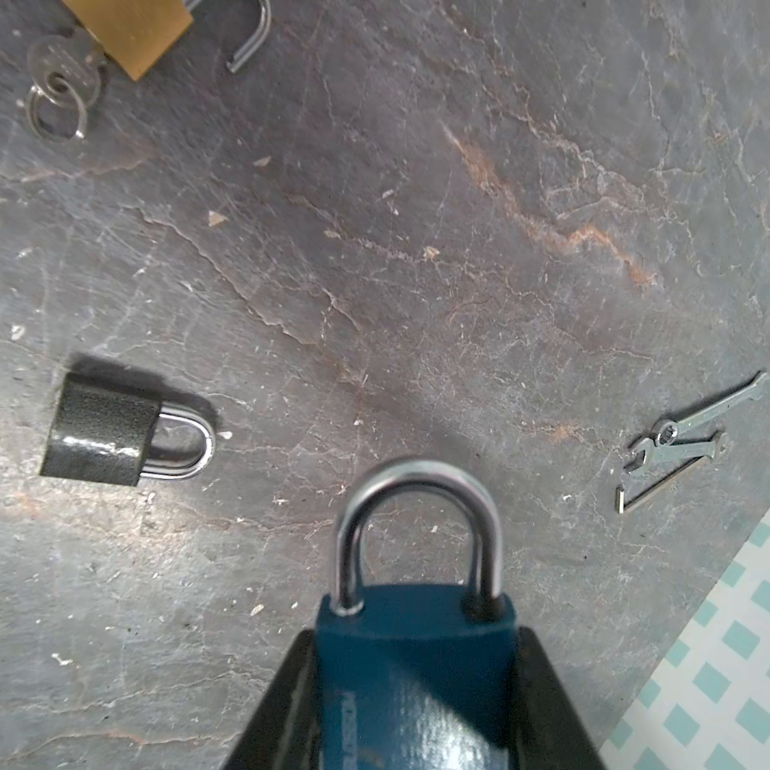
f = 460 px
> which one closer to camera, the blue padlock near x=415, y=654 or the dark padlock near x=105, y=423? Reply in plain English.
Between the blue padlock near x=415, y=654 and the dark padlock near x=105, y=423, the one that comes first in depth is the blue padlock.
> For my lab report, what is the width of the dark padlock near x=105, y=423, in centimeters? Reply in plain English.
The dark padlock near x=105, y=423 has a width of 3.2 centimeters.
